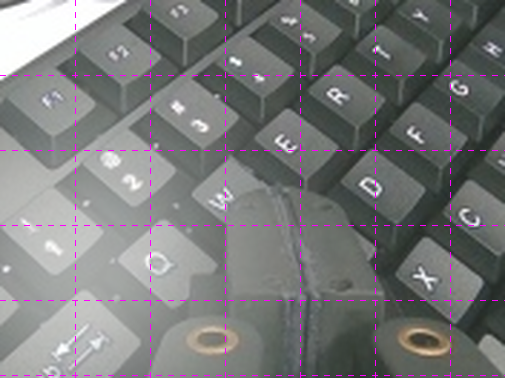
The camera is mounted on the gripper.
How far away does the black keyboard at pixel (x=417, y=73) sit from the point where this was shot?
0.148 m
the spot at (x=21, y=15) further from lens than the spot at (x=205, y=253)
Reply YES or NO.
YES
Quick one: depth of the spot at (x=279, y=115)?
0.132 m
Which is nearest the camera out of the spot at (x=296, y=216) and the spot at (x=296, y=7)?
The spot at (x=296, y=216)
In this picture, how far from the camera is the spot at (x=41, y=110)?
0.121 m
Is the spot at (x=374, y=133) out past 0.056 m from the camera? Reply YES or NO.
YES
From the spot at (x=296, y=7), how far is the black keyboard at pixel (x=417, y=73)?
0.032 m
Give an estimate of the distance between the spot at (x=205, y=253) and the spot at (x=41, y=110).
0.044 m
